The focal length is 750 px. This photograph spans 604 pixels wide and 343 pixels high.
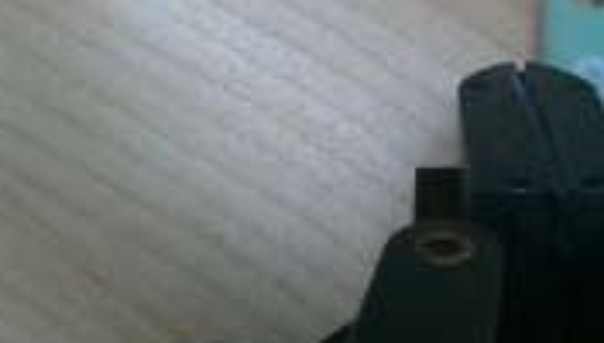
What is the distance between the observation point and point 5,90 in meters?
0.124

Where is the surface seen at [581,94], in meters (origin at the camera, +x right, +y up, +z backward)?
(0.034, 0.009, -0.087)

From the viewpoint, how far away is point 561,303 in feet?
0.247

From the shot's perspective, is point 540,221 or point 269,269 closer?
point 540,221

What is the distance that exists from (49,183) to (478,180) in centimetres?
7.0

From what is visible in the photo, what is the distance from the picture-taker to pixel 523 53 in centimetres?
12.0

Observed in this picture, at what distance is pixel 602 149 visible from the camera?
0.077 metres

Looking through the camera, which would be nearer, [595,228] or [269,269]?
[595,228]

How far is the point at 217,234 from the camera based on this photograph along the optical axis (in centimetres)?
11.7

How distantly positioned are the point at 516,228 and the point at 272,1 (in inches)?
2.58

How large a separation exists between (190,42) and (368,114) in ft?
0.101

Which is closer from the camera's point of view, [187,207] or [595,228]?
[595,228]

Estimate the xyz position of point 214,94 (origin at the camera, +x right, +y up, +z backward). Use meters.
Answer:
(-0.013, 0.012, -0.122)

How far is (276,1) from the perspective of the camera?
124 mm

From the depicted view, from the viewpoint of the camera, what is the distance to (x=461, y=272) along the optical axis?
0.067 meters

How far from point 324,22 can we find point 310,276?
0.133 ft

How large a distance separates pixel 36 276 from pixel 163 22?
0.042 m

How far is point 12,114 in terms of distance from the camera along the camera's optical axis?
123 millimetres

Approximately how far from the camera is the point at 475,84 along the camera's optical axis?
106 millimetres

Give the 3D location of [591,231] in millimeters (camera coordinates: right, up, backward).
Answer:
(29, -6, -73)
